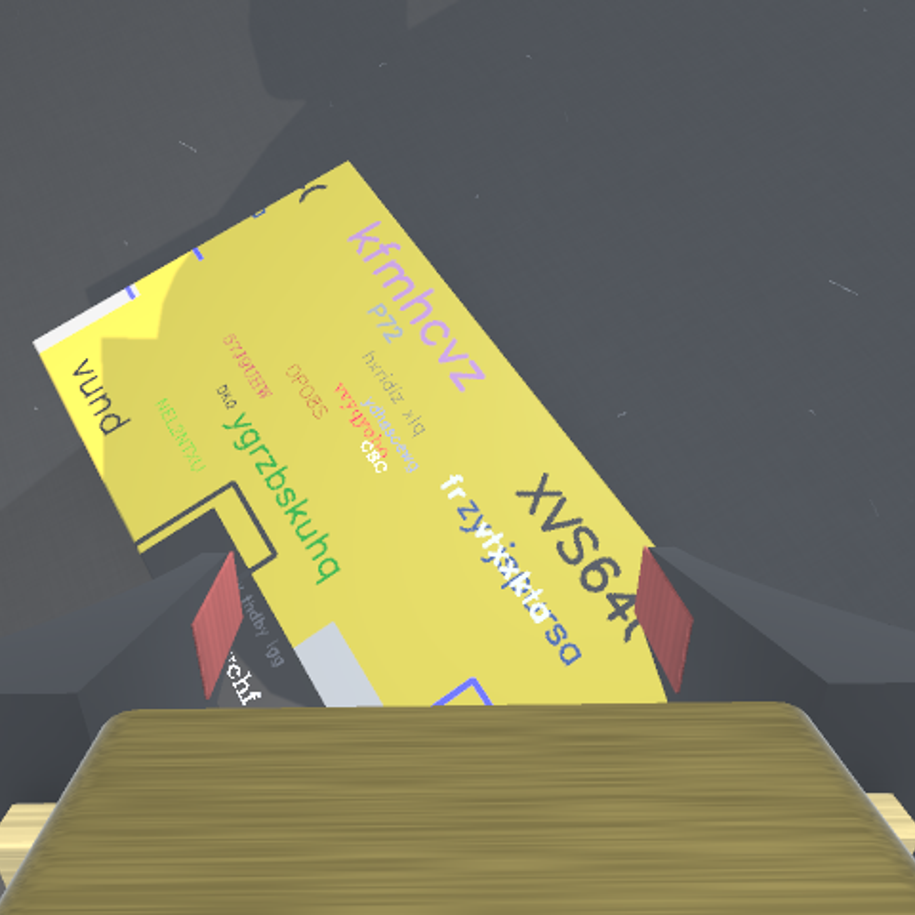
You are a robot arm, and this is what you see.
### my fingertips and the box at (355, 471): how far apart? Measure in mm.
66 mm

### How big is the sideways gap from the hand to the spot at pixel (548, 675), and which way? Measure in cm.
Right: 3.1 cm

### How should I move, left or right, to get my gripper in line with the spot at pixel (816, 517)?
Right

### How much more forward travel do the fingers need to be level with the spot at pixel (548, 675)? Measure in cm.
2.0 cm

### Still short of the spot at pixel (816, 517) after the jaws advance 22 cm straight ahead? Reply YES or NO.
NO

